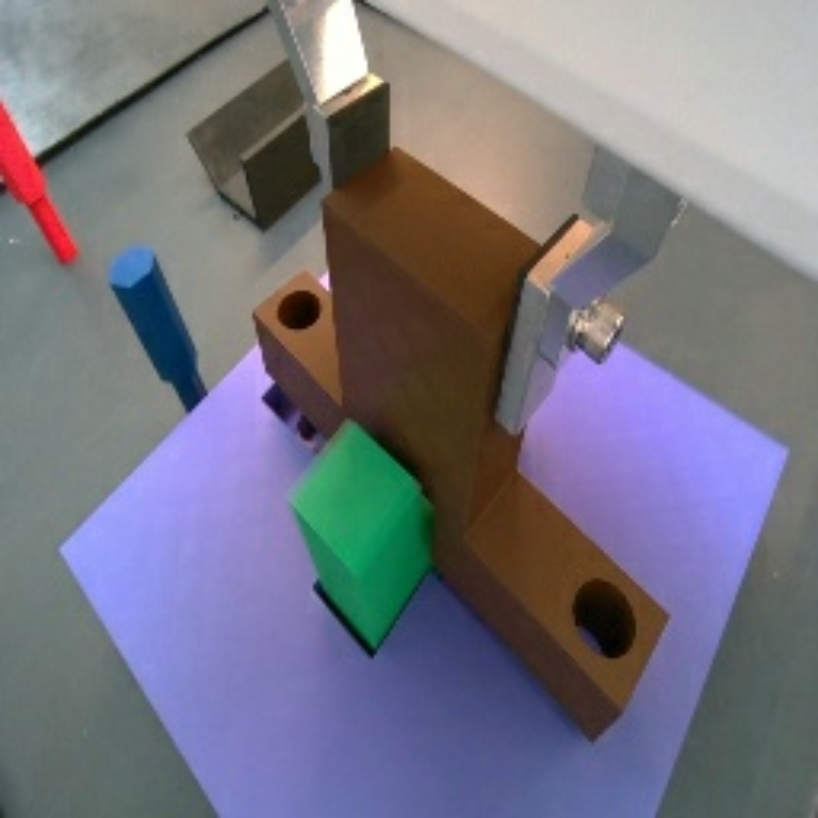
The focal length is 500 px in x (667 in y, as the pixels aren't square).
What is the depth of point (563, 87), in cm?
6.9
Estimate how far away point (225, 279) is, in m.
0.374
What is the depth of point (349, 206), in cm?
14.5
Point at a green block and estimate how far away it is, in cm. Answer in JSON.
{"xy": [362, 535], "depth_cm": 15.3}
